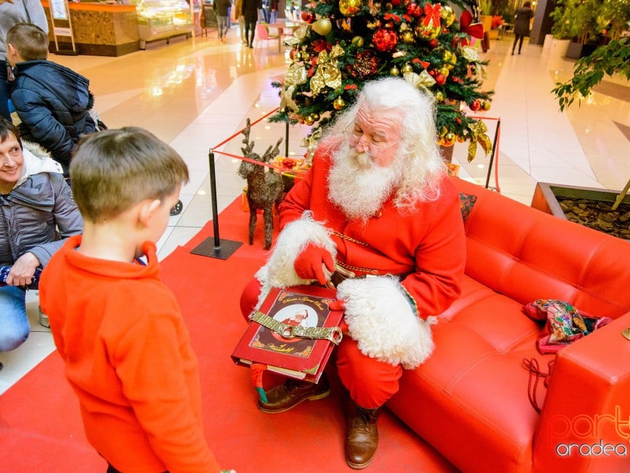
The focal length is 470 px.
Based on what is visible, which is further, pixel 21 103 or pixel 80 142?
pixel 21 103

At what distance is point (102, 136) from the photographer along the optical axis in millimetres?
1020

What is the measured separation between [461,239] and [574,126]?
6743 mm

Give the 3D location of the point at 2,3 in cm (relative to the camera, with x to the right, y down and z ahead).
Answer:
(-261, -195, 389)

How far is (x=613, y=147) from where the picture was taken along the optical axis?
6456mm

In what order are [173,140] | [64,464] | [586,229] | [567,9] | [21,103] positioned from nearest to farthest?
[64,464] < [586,229] < [21,103] < [173,140] < [567,9]

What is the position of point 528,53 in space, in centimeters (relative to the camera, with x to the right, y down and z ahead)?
(737, -631, 1610)

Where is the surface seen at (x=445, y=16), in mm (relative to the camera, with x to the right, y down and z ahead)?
(806, -1355, 2876)

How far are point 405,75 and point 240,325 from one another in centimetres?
178

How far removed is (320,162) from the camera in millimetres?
2229

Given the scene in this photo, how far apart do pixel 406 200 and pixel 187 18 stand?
622 inches

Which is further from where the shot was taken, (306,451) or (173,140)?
(173,140)

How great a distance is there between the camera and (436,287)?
1.90 metres

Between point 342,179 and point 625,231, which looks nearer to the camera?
point 342,179

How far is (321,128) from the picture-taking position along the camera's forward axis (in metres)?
3.41

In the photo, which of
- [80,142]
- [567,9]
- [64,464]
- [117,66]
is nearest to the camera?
[80,142]

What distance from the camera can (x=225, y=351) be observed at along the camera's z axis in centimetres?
253

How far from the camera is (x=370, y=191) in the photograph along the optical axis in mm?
1946

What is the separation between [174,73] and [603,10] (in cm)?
1117

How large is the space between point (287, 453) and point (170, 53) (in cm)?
1265

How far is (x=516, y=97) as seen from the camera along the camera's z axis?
9.28 m

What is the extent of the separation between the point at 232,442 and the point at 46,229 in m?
1.46

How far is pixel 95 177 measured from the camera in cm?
98
